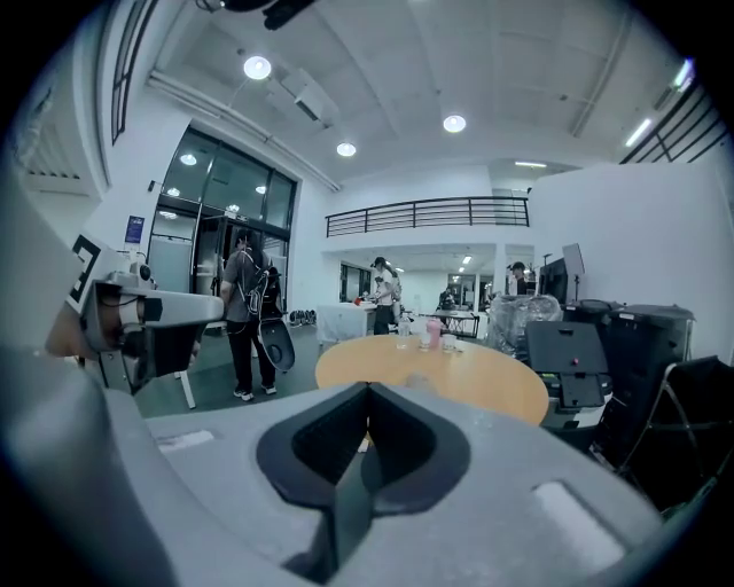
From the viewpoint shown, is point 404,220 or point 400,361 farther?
point 404,220

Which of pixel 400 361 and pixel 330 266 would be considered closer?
pixel 400 361

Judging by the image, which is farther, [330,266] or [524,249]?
[330,266]

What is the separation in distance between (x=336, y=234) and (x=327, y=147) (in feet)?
9.31

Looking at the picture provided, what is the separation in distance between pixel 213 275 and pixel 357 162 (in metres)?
5.33

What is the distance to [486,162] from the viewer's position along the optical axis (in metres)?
3.87

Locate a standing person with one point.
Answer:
[248,327]

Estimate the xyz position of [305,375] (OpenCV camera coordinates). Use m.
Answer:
(-0.817, 1.069, 2.063)

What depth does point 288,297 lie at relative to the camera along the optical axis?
477.6 centimetres

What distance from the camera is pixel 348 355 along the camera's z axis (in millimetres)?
796

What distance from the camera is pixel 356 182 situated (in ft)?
18.03

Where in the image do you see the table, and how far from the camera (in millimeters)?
[483,378], 577 millimeters

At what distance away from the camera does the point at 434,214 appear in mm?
4469

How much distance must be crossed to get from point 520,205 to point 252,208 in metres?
7.16

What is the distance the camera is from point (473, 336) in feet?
13.48

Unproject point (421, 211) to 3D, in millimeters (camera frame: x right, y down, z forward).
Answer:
(1524, -2361, 4606)

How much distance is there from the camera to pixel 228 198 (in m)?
3.17

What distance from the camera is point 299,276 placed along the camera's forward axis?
4.98m

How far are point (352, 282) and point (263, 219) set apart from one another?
4421 mm
